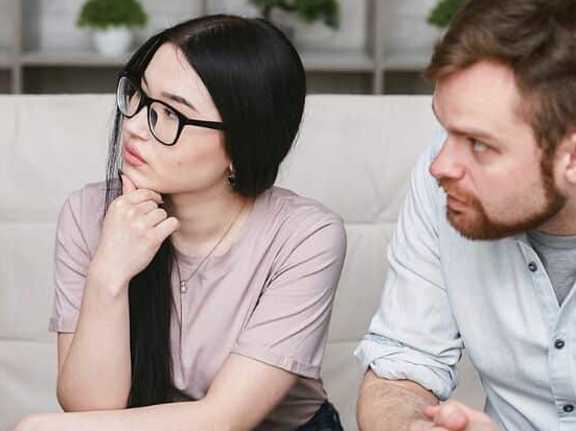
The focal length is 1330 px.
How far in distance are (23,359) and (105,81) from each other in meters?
1.98

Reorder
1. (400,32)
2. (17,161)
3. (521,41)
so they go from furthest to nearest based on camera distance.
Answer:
(400,32) → (17,161) → (521,41)

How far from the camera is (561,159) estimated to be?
5.01ft

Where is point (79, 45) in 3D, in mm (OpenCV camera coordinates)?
(-635, -521, 4039)

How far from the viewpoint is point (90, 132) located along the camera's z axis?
7.27 feet

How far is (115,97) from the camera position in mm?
2151

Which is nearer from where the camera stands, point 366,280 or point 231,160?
point 231,160

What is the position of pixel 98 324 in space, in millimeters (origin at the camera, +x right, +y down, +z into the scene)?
(-253, 146, 1775)

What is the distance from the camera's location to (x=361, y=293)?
225 centimetres

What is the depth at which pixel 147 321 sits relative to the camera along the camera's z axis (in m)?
1.86

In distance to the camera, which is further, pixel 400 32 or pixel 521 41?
pixel 400 32

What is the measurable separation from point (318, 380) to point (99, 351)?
12.8 inches

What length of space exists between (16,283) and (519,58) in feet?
3.47

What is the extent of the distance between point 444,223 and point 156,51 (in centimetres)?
46

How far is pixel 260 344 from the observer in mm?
1767

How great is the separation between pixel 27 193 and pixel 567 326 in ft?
3.18

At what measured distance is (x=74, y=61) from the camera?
369cm

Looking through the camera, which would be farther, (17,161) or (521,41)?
(17,161)

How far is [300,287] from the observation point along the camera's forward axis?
5.94ft

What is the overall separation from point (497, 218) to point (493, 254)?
0.16 metres

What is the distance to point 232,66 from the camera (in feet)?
5.88

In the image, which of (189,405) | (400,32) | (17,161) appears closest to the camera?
(189,405)

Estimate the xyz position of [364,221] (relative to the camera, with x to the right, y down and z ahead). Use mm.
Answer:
(128, 10, 2249)
